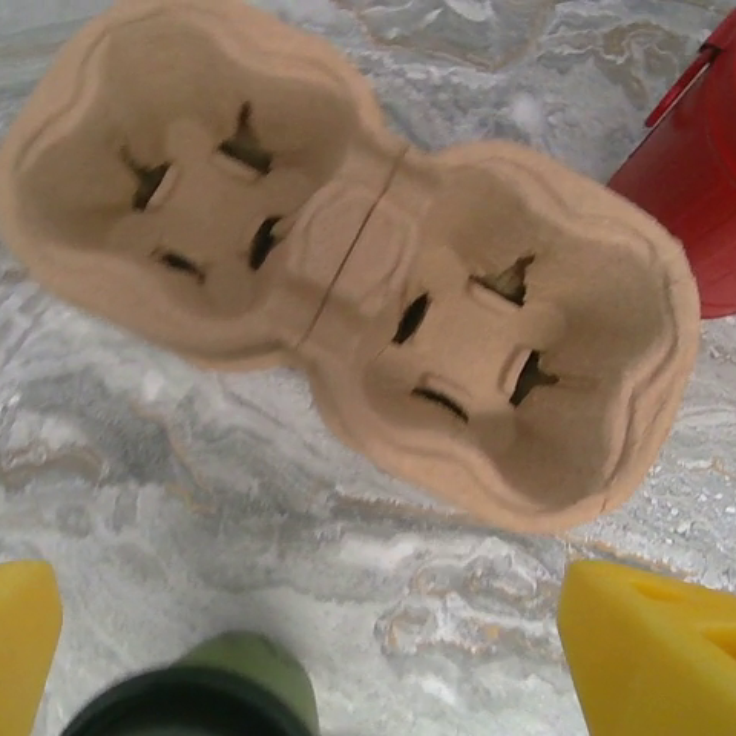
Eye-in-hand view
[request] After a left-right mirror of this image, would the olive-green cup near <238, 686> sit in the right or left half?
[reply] Right.
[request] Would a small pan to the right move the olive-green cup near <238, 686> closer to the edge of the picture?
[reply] Yes.
